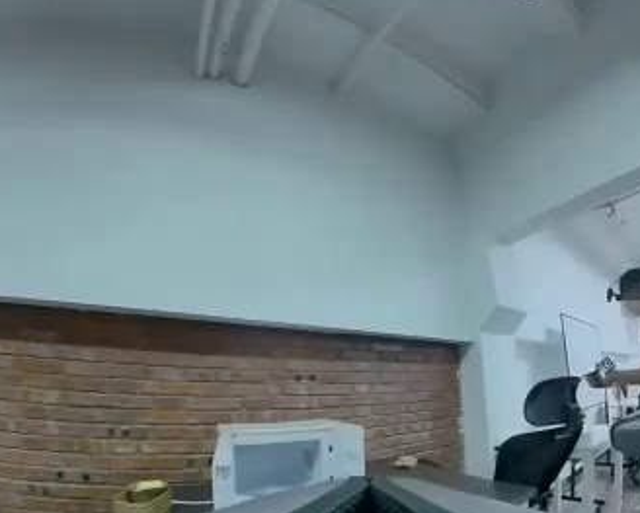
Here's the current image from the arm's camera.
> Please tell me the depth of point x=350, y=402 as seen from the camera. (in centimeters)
130.6 cm
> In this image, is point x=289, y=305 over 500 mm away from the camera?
Yep
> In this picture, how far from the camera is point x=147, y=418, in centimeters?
95.0 cm
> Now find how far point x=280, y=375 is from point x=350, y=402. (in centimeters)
38.4 cm
